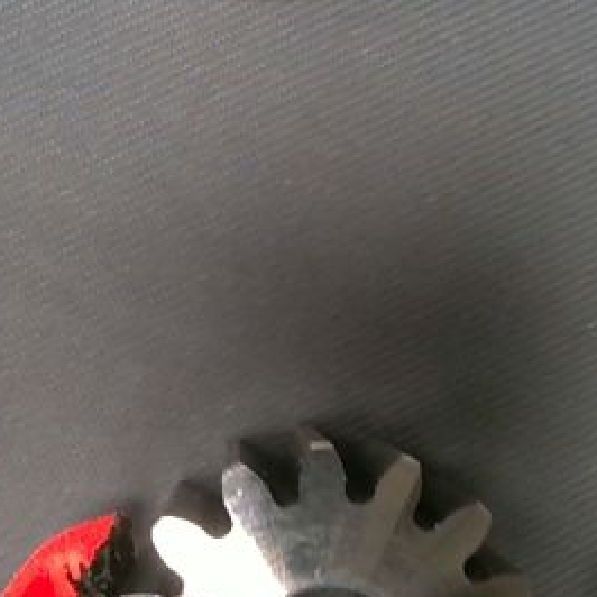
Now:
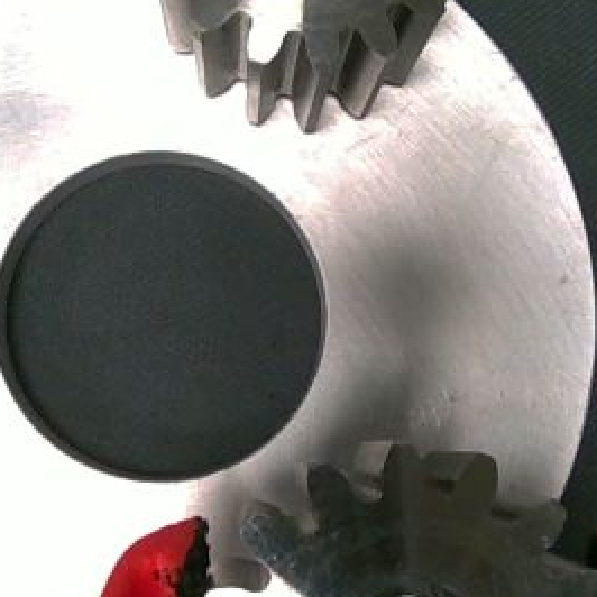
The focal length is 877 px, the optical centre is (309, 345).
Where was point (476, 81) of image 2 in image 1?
out of view
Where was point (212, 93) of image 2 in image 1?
out of view
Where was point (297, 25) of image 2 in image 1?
out of view
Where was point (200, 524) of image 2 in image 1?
on the gripper
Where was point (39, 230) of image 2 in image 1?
out of view
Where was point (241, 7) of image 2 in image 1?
out of view
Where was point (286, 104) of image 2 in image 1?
out of view
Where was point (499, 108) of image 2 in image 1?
out of view
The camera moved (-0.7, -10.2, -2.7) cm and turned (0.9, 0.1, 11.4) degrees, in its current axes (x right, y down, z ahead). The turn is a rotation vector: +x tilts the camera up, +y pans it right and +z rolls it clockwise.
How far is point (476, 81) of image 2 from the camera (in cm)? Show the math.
Same point in image 1: out of view, so can't triangulate
Depth ≈ 13.6 cm
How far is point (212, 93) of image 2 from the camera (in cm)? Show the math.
Same point in image 1: out of view, so can't triangulate
Depth ≈ 13.1 cm
